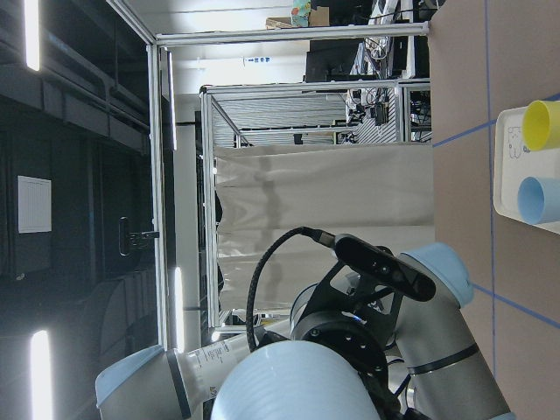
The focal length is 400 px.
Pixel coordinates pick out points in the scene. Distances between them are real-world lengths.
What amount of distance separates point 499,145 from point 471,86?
0.224 m

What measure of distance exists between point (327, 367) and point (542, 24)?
775 mm

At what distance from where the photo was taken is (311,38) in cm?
132.5

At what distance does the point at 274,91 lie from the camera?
2056 mm

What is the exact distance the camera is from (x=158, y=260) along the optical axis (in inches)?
52.47

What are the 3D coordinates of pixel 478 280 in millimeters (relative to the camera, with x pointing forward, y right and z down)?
(1020, 497, 181)

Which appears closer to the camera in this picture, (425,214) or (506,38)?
(506,38)

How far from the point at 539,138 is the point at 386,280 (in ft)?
1.478

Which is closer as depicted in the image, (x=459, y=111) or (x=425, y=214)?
(x=459, y=111)

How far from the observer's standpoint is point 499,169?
34.89 inches

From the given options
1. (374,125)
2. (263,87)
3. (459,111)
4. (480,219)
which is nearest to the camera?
(480,219)

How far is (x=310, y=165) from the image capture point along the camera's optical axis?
1.894 metres

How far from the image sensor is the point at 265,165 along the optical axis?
1911mm

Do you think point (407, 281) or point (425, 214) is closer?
point (407, 281)

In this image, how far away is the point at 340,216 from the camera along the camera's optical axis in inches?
75.07

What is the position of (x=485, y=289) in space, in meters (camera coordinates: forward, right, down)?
(0.983, 0.496, 0.196)

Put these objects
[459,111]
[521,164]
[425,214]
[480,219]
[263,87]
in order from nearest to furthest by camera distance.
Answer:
[521,164]
[480,219]
[459,111]
[425,214]
[263,87]

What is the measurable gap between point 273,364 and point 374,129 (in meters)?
2.246

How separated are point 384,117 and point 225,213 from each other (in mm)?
955

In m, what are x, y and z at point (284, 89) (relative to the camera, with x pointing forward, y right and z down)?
(2.037, 0.019, -0.599)

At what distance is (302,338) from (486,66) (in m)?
0.875

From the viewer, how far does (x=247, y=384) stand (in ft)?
0.761

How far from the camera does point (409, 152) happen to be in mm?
1862
